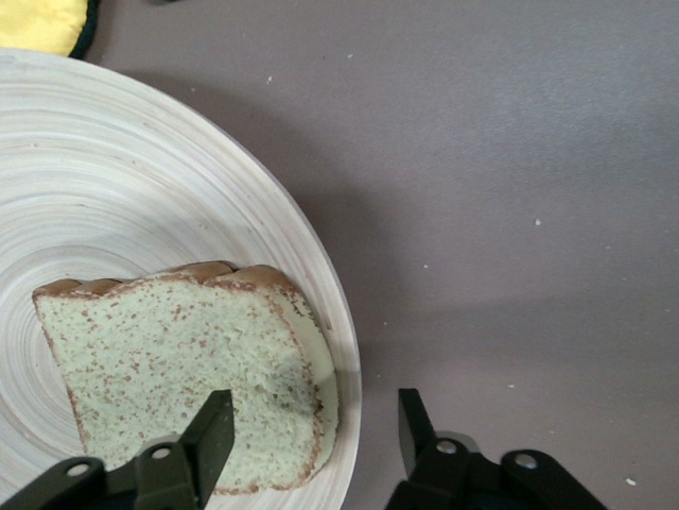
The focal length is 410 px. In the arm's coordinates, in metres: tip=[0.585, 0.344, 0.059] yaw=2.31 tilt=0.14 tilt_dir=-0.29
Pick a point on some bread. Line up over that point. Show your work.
Bread: pixel (142, 347)
Spot straight below the gripper: (317, 396)
Error right in the picture: about -0.078 m
Error up in the picture: about 0.017 m
Picture right, in the arm's axes = (cos(yaw), sin(yaw)) = (cos(2.31), sin(2.31)) = (-0.674, 0.739)
Picture up, in the arm's axes = (-sin(yaw), cos(yaw)) = (-0.739, -0.674)
Move = error right * picture right + error up * picture up = -0.078 * (-0.674, 0.739) + 0.017 * (-0.739, -0.674) = (0.040, -0.069) m
Target = tip + move = (0.585, 0.344) + (0.040, -0.069) = (0.625, 0.275) m
Distance to move = sqrt(0.040^2 + (-0.069)^2) = 0.080 m
Lined up before moving (within 0.02 m)? 0.080 >= 0.02, so no
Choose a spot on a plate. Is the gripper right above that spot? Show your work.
Plate: pixel (123, 186)
Spot straight below the gripper: (317, 396)
Error right in the picture: about -0.097 m
Error up in the picture: about 0.087 m
Picture right, in the arm's axes = (cos(yaw), sin(yaw)) = (cos(2.31), sin(2.31)) = (-0.674, 0.739)
Picture up, in the arm's axes = (-sin(yaw), cos(yaw)) = (-0.739, -0.674)
Move = error right * picture right + error up * picture up = -0.097 * (-0.674, 0.739) + 0.087 * (-0.739, -0.674) = (0.001, -0.130) m
Target = tip + move = (0.585, 0.344) + (0.001, -0.130) = (0.586, 0.214) m
Distance to move = sqrt(0.001^2 + (-0.130)^2) = 0.130 m
Lined up (within 0.02 m)? 0.130 >= 0.02, so no
